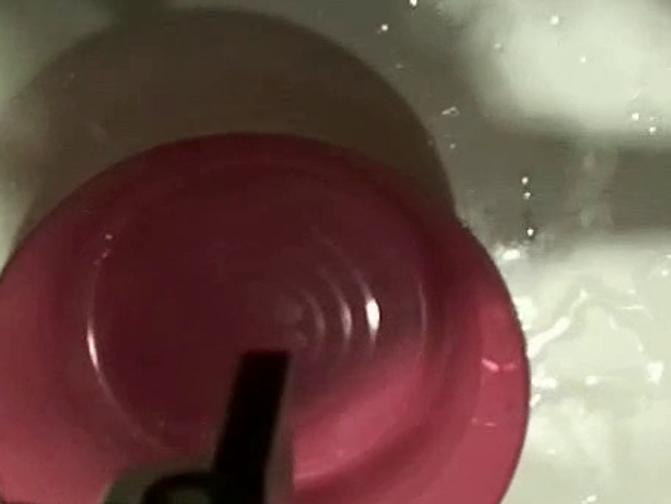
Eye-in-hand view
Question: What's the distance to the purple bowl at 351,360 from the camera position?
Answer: 25.4cm

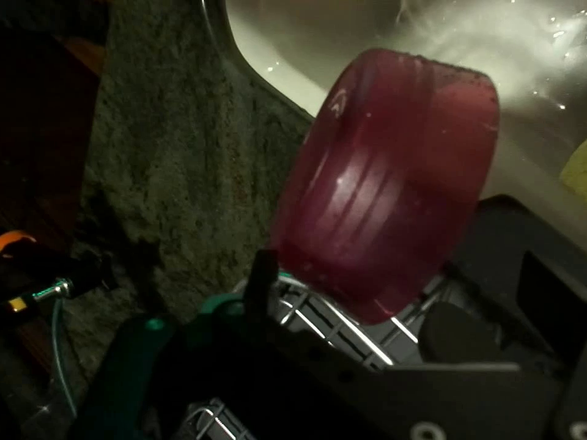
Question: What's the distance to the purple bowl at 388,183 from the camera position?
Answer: 14.0cm

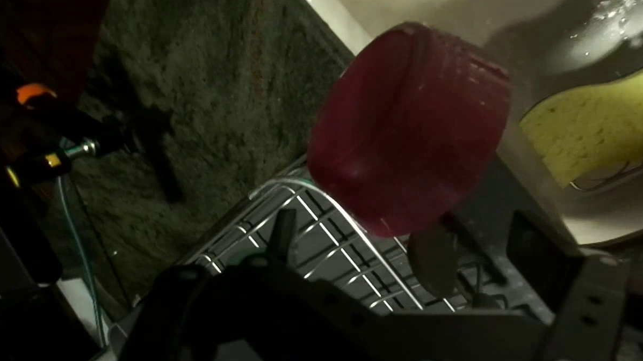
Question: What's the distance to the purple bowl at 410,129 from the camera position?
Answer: 16.5cm

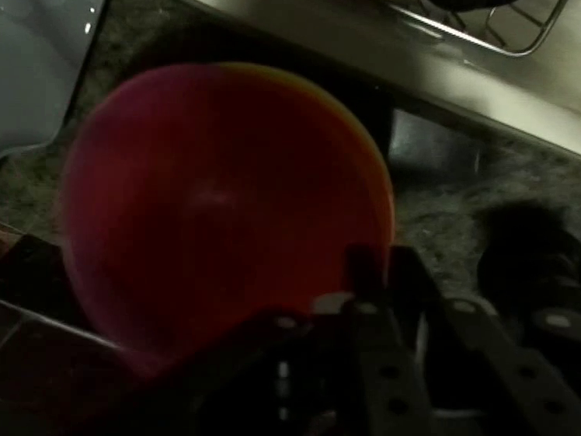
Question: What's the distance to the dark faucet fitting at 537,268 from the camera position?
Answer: 25.4cm

